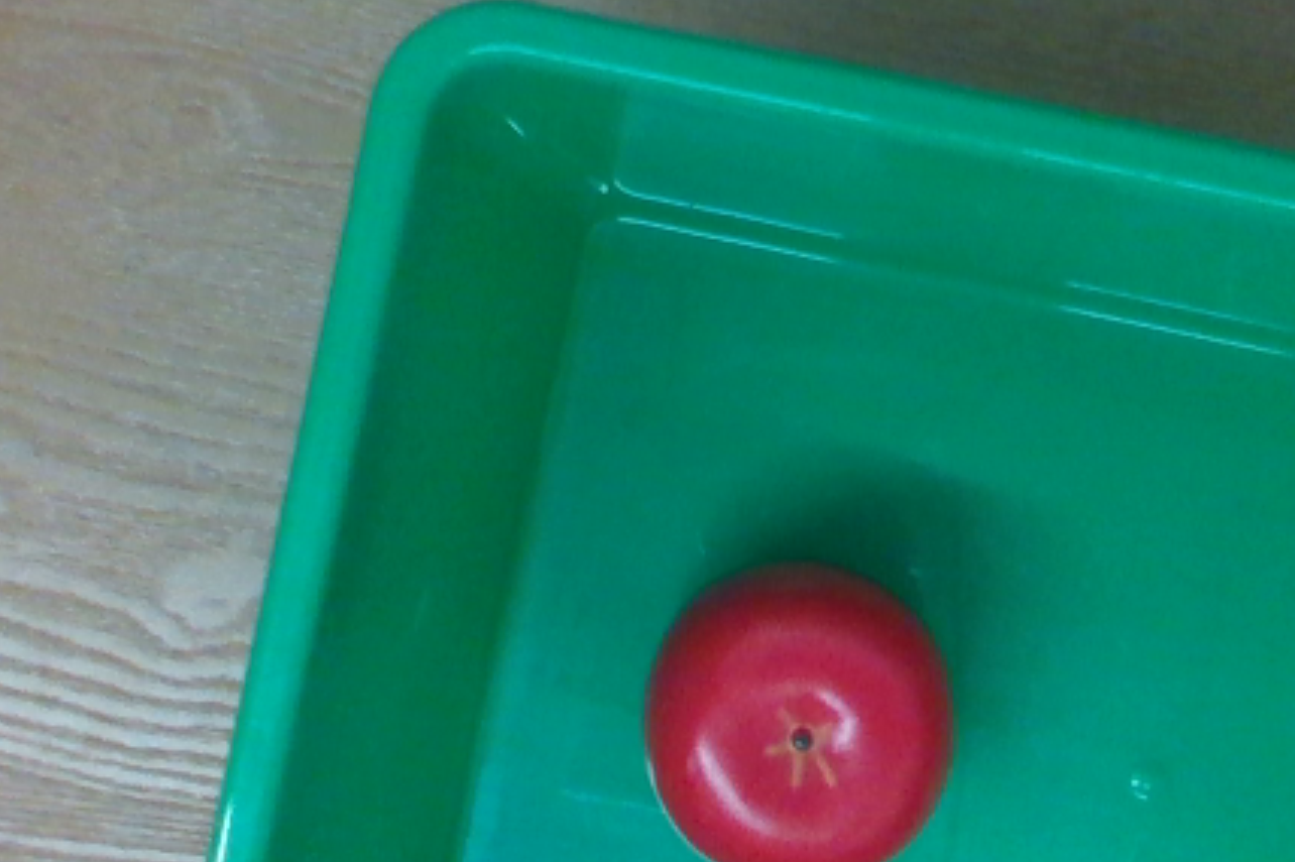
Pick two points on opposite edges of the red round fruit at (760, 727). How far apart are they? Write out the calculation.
Real span ≈ 7.1 cm
Endpoints: (645, 727), (951, 727)
Span in pixels = 951 - 645 = 306 px
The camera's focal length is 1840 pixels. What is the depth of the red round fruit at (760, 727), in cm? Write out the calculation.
Depth = focal length * real span / span in pixels = 1840 * 7.1 / 306 = 42.7 cm
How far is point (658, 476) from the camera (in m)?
0.486
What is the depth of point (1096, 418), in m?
0.478
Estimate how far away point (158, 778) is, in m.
0.504
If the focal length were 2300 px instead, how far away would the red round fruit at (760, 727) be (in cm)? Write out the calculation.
Depth = focal length * real span / span in pixels = 2300 * 7.1 / 306 = 53.4 cm
